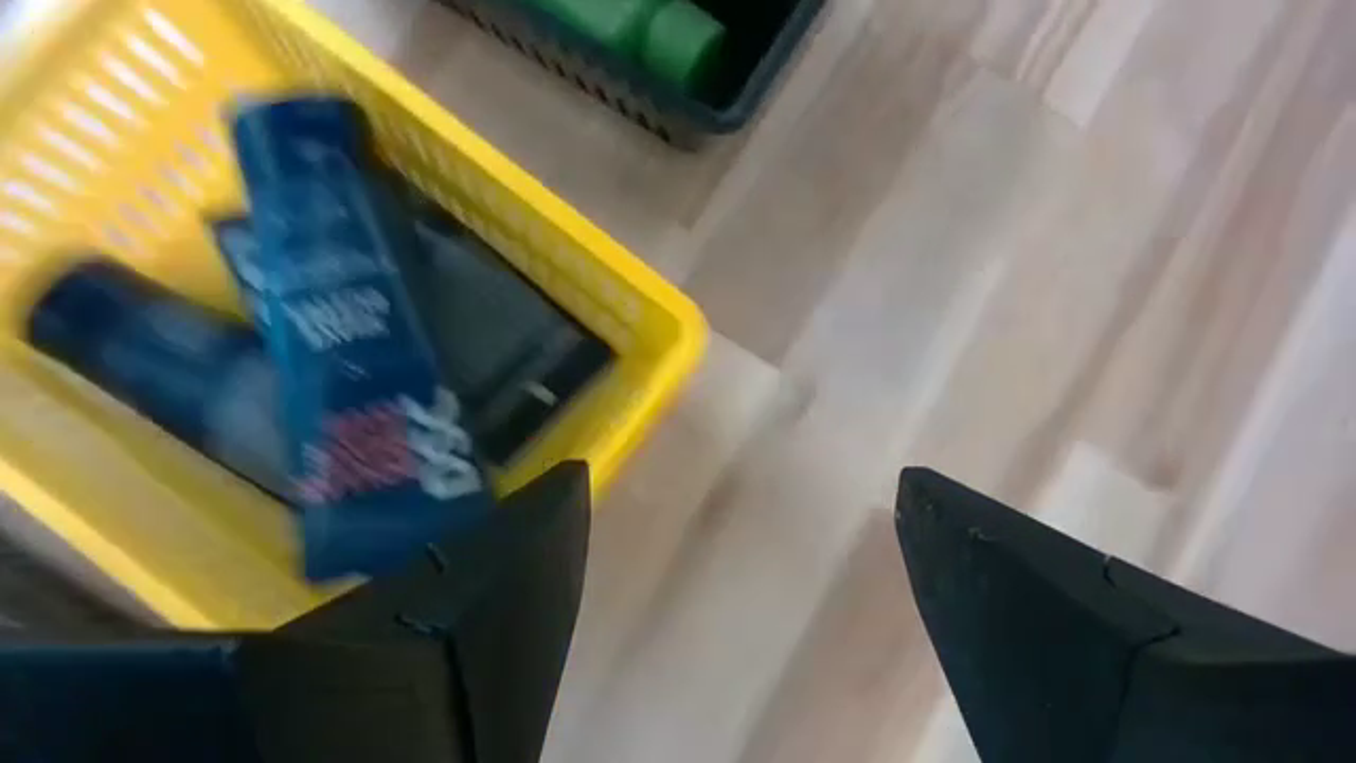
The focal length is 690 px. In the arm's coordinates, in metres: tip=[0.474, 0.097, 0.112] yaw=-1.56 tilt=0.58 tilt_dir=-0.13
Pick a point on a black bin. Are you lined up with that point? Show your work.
Black bin: at (685, 117)
Spot straight below the gripper: (691, 524)
Gap right in the image: about -0.007 m
Gap up in the image: about 0.090 m
Image right, in the arm's axes = (cos(yaw), sin(yaw)) = (cos(-1.56), sin(-1.56)) = (0.011, -1.000)
Image up, in the arm's axes = (-sin(yaw), cos(yaw)) = (1.000, 0.011)
Move = gap right * image right + gap up * image up = -0.007 * (0.011, -1.000) + 0.090 * (1.000, 0.011) = (0.090, 0.008) m
Target = tip + move = (0.474, 0.097) + (0.090, 0.008) = (0.564, 0.105) m
Length of the move = sqrt(0.090^2 + 0.008^2) = 0.090 m
Lined up (within 0.02 m)? 0.090 >= 0.02, so no
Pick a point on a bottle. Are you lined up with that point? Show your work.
Bottle: at (166, 352)
Spot straight below the gripper: (691, 524)
Gap right in the image: about -0.136 m
Gap up in the image: about 0.041 m
Image right, in the arm's axes = (cos(yaw), sin(yaw)) = (cos(-1.56), sin(-1.56)) = (0.011, -1.000)
Image up, in the arm's axes = (-sin(yaw), cos(yaw)) = (1.000, 0.011)
Move = gap right * image right + gap up * image up = -0.136 * (0.011, -1.000) + 0.041 * (1.000, 0.011) = (0.040, 0.136) m
Target = tip + move = (0.474, 0.097) + (0.040, 0.136) = (0.514, 0.233) m
Length of the move = sqrt(0.040^2 + 0.136^2) = 0.142 m
Lined up (within 0.02 m)? 0.142 >= 0.02, so no
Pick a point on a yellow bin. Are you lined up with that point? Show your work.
Yellow bin: at (123, 75)
Spot straight below the gripper: (691, 524)
Gap right in the image: about -0.149 m
Gap up in the image: about 0.111 m
Image right, in the arm's axes = (cos(yaw), sin(yaw)) = (cos(-1.56), sin(-1.56)) = (0.011, -1.000)
Image up, in the arm's axes = (-sin(yaw), cos(yaw)) = (1.000, 0.011)
Move = gap right * image right + gap up * image up = -0.149 * (0.011, -1.000) + 0.111 * (1.000, 0.011) = (0.109, 0.150) m
Target = tip + move = (0.474, 0.097) + (0.109, 0.150) = (0.583, 0.247) m
Length of the move = sqrt(0.109^2 + 0.150^2) = 0.185 m
Lined up (within 0.02 m)? 0.185 >= 0.02, so no
